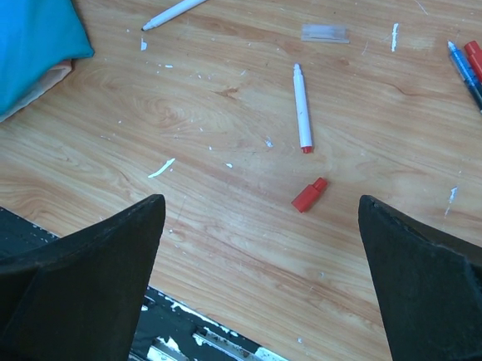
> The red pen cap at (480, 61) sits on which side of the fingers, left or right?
right
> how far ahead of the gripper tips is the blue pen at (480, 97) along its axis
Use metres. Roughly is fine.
about 0.12 m
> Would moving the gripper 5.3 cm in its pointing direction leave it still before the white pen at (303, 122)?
yes
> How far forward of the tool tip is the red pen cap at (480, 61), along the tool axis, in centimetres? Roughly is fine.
about 14 cm
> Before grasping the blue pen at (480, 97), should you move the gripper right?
yes
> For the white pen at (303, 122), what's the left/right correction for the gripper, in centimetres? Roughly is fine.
4 cm right
